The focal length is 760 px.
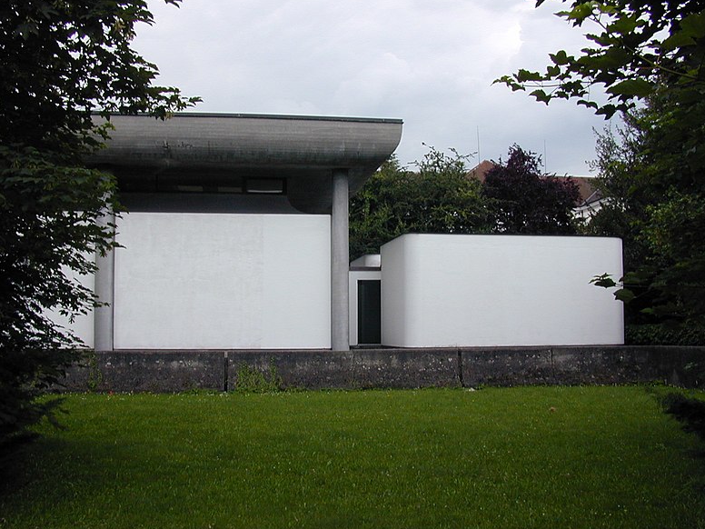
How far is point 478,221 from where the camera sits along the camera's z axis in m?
38.4

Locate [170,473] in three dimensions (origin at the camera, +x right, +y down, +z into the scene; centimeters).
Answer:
(-186, 213, 773)

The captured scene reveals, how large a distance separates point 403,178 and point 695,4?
115 feet

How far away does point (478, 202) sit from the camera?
37.7 meters

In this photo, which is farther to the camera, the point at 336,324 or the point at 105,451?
the point at 336,324

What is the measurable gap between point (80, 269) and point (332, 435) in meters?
3.88

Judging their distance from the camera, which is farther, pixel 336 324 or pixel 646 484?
pixel 336 324

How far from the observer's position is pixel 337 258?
688 inches

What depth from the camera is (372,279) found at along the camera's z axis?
21.4 metres

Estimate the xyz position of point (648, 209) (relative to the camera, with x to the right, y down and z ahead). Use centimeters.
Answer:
(743, -138, 1910)

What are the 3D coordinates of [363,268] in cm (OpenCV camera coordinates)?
(33, 12, 2175)

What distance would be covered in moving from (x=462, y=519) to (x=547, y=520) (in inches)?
26.3

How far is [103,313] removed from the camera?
1665cm

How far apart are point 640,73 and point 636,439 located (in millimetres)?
7344

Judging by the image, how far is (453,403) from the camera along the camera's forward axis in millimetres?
13307

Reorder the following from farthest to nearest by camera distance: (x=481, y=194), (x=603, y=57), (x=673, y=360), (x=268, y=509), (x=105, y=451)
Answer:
(x=481, y=194)
(x=673, y=360)
(x=105, y=451)
(x=268, y=509)
(x=603, y=57)

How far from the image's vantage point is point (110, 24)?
7.29 metres

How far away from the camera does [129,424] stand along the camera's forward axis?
417 inches

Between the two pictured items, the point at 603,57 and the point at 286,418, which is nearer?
the point at 603,57

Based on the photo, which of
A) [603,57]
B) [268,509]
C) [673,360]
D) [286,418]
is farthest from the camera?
[673,360]

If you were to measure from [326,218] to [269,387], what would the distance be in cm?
450

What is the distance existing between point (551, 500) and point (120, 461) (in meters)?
4.55

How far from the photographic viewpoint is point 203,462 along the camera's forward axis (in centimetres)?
822
